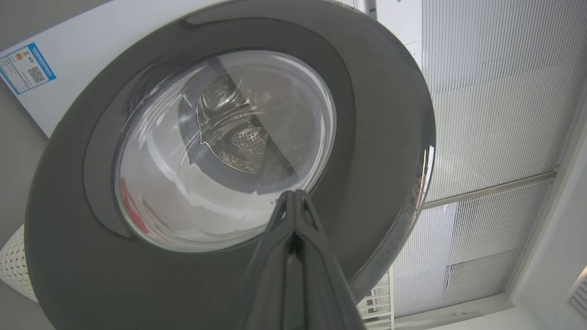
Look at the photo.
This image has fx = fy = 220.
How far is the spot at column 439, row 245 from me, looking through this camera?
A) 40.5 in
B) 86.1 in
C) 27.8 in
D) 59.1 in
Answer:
B)
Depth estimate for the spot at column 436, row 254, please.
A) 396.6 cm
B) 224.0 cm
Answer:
B)
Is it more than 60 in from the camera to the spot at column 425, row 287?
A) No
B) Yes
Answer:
B)
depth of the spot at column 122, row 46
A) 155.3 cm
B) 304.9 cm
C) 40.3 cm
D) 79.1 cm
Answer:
C)
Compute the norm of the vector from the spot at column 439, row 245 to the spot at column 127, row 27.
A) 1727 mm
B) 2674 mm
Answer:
B)
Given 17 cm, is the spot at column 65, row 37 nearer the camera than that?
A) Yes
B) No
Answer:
B)
